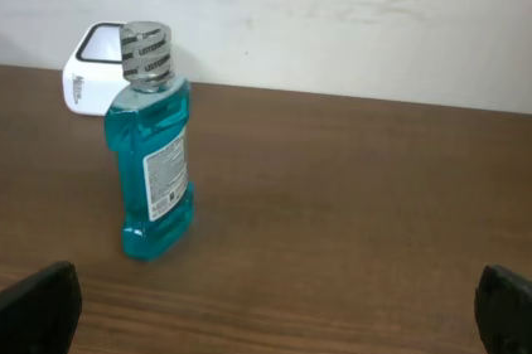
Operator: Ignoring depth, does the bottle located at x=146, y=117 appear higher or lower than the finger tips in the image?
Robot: The bottle located at x=146, y=117 is higher in the image.
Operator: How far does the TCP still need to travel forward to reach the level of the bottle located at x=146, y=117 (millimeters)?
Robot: Looking down the gripper's axis, the fingertips are behind the bottle located at x=146, y=117 by 171 mm.
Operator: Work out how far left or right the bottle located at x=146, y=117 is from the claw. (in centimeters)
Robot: Taken left-right from the claw, the bottle located at x=146, y=117 is located 8.4 cm to the left.
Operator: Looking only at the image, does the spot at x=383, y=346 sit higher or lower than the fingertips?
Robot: The spot at x=383, y=346 is lower in the image.
